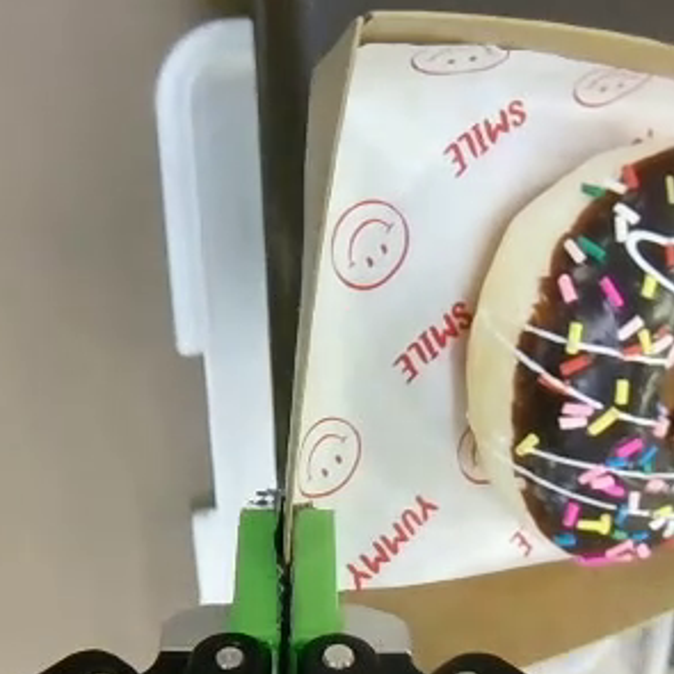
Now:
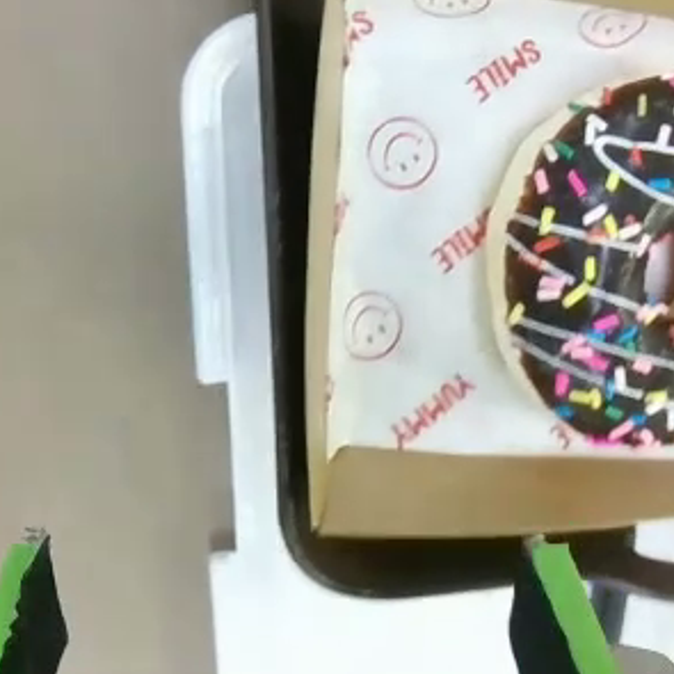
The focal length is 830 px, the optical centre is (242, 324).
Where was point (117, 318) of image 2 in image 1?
[100, 299]
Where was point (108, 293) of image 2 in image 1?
[91, 277]
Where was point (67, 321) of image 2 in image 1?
[54, 303]
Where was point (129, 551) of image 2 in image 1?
[116, 515]
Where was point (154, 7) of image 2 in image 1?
[126, 17]
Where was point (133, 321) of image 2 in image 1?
[115, 301]
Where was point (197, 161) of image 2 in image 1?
[172, 153]
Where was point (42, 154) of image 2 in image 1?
[28, 152]
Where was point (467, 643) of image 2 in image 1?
hidden
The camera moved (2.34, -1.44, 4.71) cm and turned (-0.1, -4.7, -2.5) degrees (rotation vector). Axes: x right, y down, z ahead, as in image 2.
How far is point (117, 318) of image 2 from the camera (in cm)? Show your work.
Match in image 1: (100, 299)
Lens distortion: small
With the camera's turn undone = (100, 299) rotated by (0.1, 4.7, 2.5) degrees = (170, 293)
Disparity in x = 170 − 117 = 53 px
Pixels from centre = 170 − 242 = -72 px
Depth = (focal length × move right − pixels from centre × move ahead) / disparity = (830 × 2.34 − (-72) × 4.71) / 53 = (1942.2 − (-339.12)) / 53 = 2281.32 / 53 = 43.0 cm
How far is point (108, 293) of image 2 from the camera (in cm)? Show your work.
Match in image 1: (91, 277)
Lens distortion: small
With the camera's turn undone = (91, 277) rotated by (0.1, 4.7, 2.5) degrees = (163, 271)
Disparity in x = 163 − 108 = 55 px
Pixels from centre = 163 − 242 = -79 px
Depth = (focal length × move right − pixels from centre × move ahead) / disparity = (830 × 2.34 − (-79) × 4.71) / 55 = (1942.2 − (-372.09)) / 55 = 2314.29 / 55 = 42.1 cm
